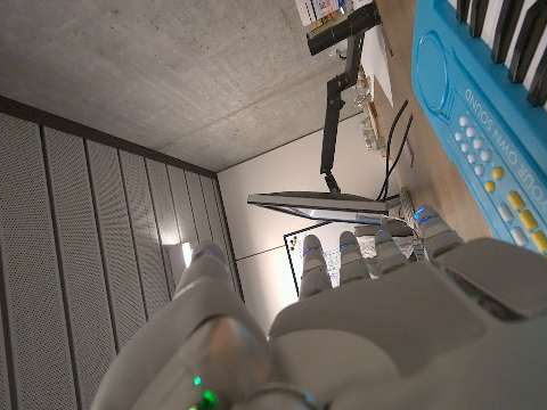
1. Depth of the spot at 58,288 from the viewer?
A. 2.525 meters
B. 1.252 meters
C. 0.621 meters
B.
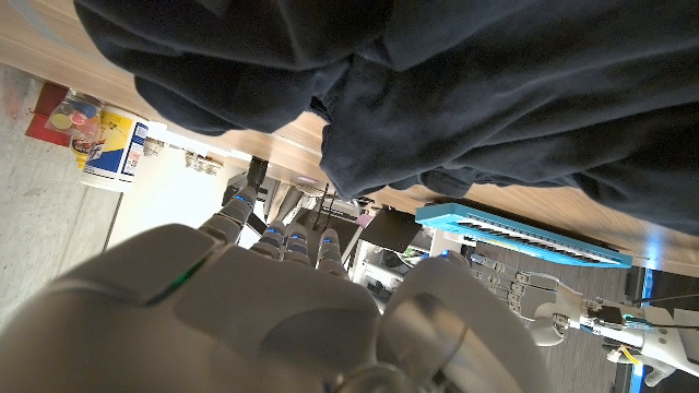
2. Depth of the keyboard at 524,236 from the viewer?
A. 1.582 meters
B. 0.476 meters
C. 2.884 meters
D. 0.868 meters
B.
